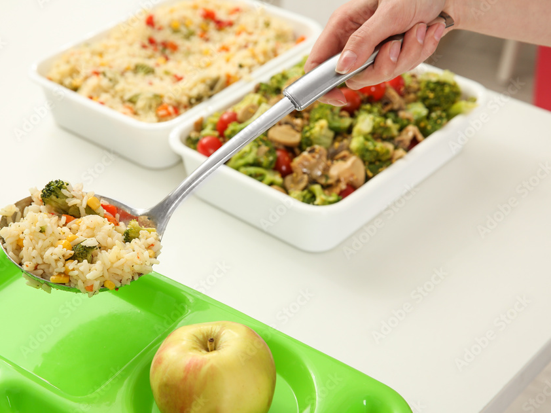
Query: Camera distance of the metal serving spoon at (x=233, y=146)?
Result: about 21.6 inches
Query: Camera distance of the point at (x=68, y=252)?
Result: about 20.4 inches
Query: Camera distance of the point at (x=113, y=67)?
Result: about 29.6 inches
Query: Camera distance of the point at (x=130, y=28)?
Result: about 31.7 inches
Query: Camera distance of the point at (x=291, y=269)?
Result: about 24.0 inches
